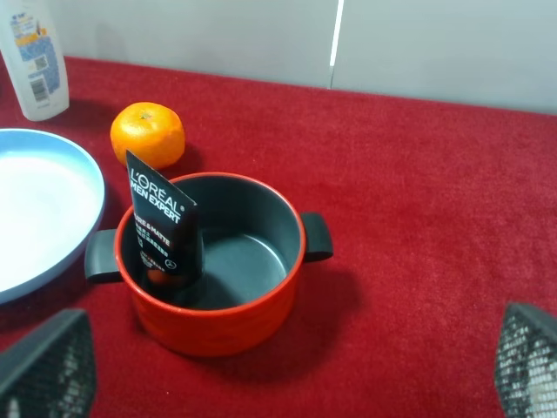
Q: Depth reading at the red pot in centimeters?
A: About 48.9 cm
